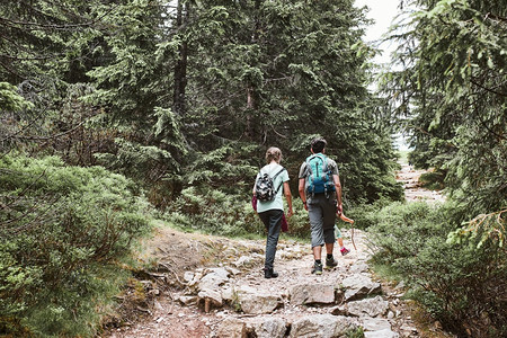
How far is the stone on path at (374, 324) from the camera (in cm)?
404.3
